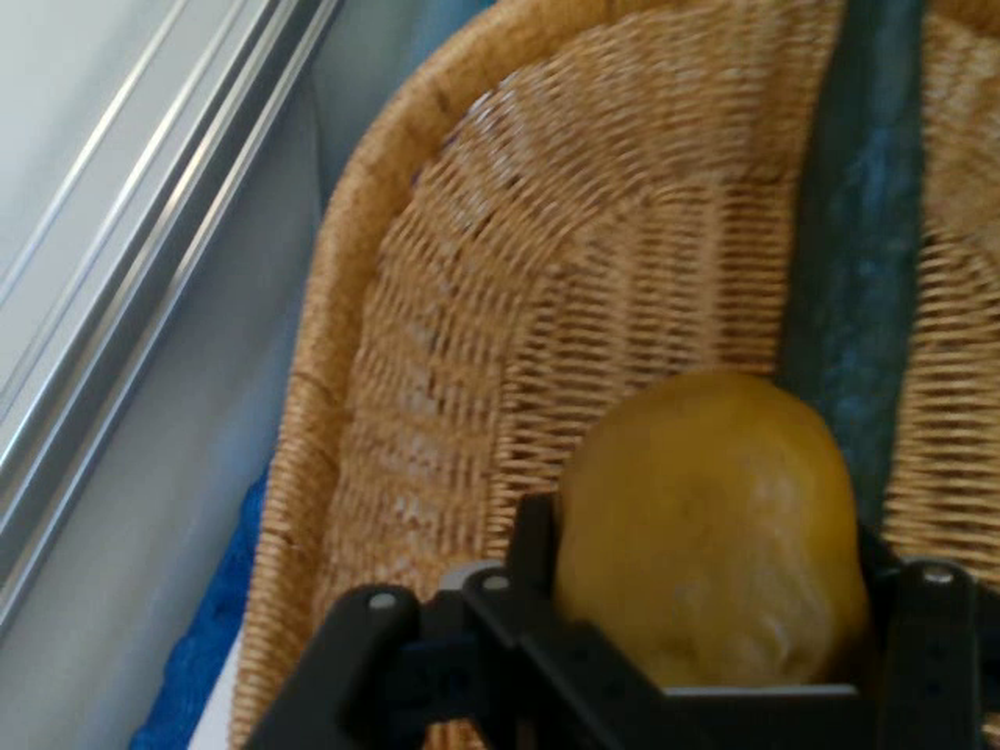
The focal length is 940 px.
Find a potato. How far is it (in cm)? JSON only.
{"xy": [711, 524], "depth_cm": 14.3}
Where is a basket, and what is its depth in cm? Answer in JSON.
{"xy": [471, 313], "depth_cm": 32.8}
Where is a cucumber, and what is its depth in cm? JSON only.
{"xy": [852, 235], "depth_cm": 25.7}
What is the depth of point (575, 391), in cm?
32.3
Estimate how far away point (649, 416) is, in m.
0.159
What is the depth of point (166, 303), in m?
0.462
